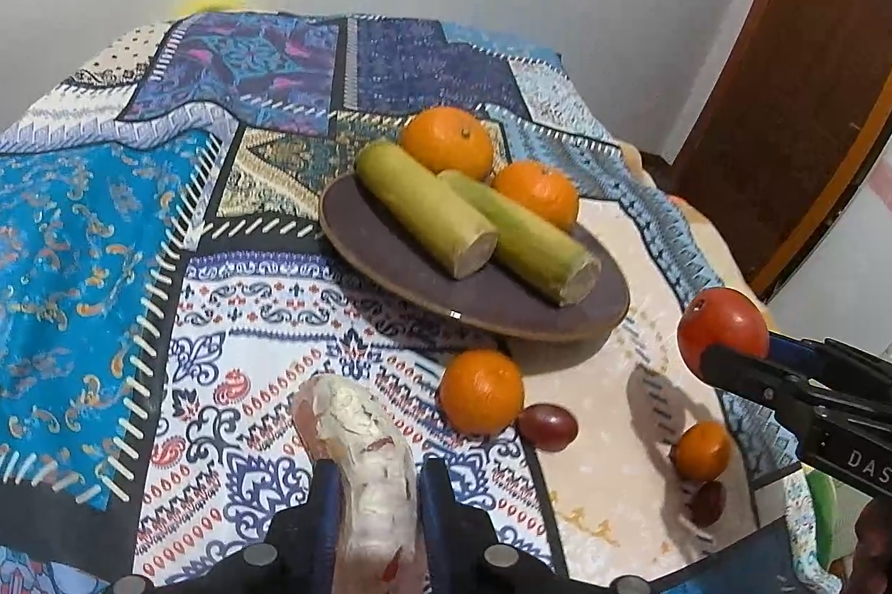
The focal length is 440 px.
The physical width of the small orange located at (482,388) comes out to 3.7 centimetres.
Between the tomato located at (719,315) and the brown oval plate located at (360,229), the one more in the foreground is the tomato.
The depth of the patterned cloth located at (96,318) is 18.6 centimetres.
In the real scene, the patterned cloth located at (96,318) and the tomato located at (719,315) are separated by 29.8 centimetres, point to point.
